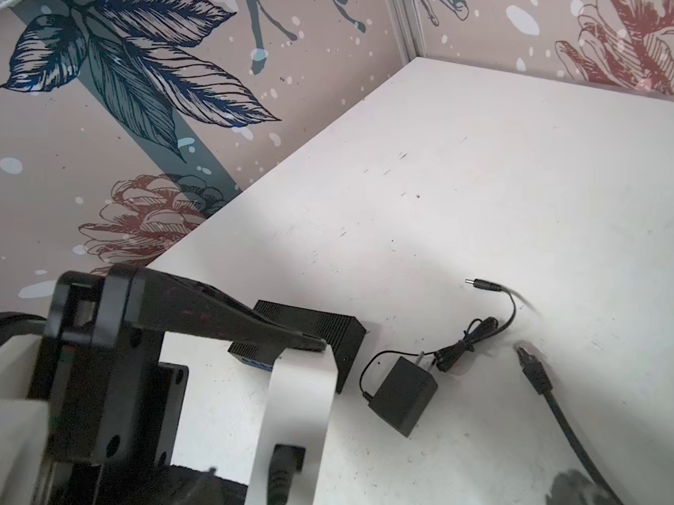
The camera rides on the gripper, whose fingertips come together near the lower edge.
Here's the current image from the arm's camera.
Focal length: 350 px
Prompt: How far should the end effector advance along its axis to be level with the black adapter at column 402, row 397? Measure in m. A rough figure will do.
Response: 0.15 m forward.

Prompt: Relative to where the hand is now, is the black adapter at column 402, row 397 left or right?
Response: Right.

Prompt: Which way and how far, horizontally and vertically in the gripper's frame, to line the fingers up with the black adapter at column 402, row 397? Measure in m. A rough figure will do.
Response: 0.01 m right, then 0.11 m down.

